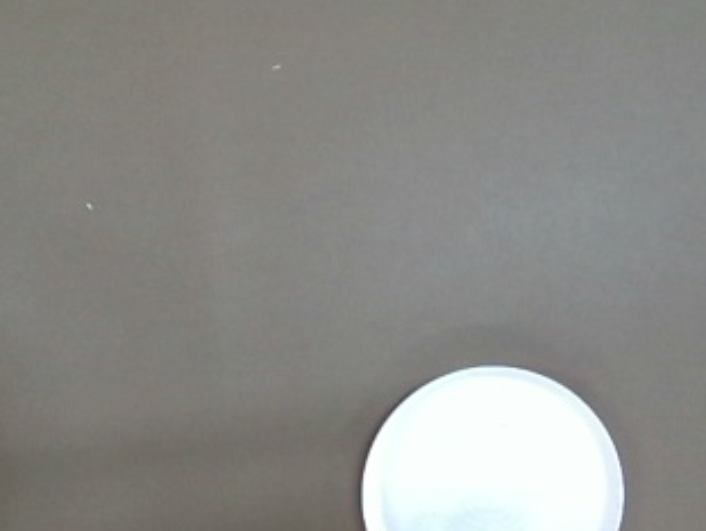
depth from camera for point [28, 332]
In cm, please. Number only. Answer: 64.8
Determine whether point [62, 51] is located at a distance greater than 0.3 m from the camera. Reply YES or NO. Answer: YES
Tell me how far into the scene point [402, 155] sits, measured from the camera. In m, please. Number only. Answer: 0.639
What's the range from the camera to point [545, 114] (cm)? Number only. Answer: 63.4
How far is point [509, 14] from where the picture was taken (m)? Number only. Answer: 0.639
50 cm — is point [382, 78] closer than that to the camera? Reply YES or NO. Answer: NO
